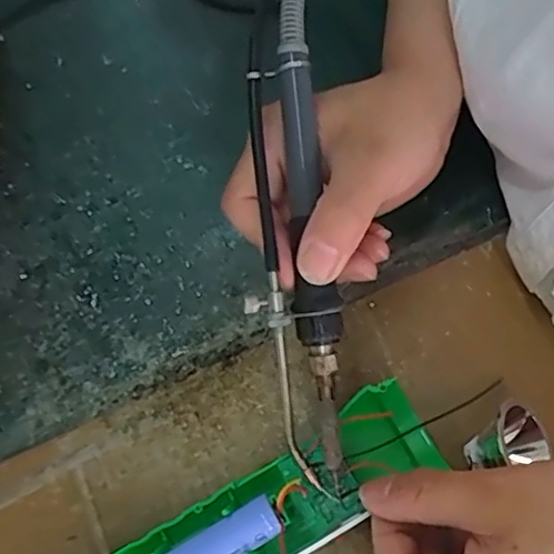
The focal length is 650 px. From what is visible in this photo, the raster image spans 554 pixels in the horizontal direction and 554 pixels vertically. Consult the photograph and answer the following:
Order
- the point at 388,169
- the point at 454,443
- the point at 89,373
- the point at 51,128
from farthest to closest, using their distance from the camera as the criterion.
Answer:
the point at 51,128 → the point at 89,373 → the point at 454,443 → the point at 388,169

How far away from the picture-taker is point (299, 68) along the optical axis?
0.26 m

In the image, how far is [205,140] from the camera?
14.68 inches

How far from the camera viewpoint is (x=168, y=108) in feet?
1.25

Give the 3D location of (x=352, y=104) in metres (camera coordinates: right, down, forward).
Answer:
(0.032, -0.070, 0.269)

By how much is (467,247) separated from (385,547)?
157 millimetres

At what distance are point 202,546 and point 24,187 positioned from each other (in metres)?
0.22

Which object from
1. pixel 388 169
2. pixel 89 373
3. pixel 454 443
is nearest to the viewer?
pixel 388 169

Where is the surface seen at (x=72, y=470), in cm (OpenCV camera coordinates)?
(-9.5, 9.2, 31.4)

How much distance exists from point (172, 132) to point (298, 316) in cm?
16.5

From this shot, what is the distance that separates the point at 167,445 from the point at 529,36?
0.774ft

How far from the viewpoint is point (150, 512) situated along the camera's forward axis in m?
0.30

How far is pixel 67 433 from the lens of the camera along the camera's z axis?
0.32 m

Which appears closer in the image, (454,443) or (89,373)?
(454,443)

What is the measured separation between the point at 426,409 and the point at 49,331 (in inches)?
7.66

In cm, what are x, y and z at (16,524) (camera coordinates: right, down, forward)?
(-11.9, 11.4, 30.8)

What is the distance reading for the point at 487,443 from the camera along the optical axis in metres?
0.28

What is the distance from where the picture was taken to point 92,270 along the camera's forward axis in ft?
1.16

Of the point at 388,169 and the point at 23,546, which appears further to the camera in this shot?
the point at 23,546

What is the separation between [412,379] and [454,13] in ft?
0.54

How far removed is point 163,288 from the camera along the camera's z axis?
348 mm

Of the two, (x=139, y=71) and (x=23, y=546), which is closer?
(x=23, y=546)

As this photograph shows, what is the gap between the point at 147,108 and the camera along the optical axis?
0.38 meters
